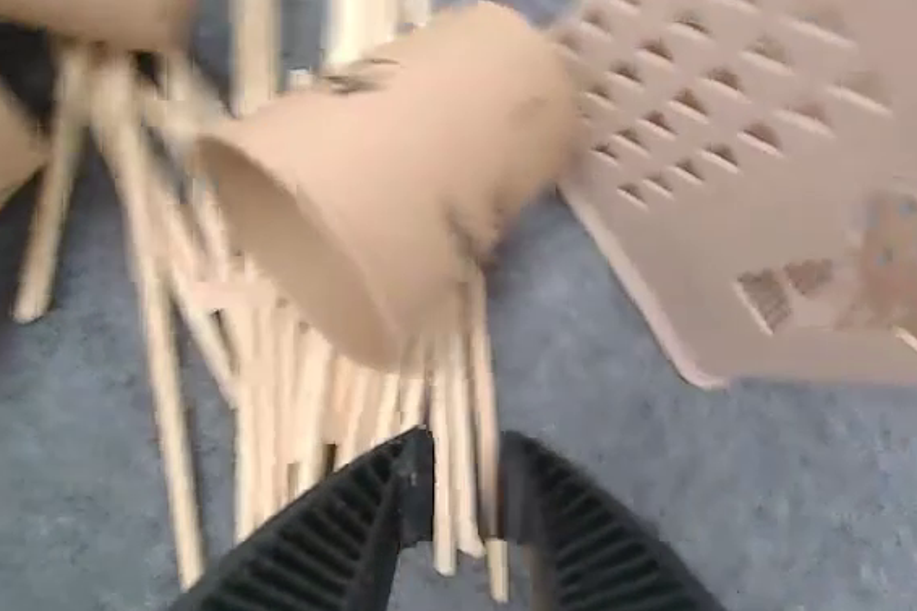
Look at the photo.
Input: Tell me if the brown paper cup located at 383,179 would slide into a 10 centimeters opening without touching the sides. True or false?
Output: true
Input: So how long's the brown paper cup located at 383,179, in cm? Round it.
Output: 10 centimeters
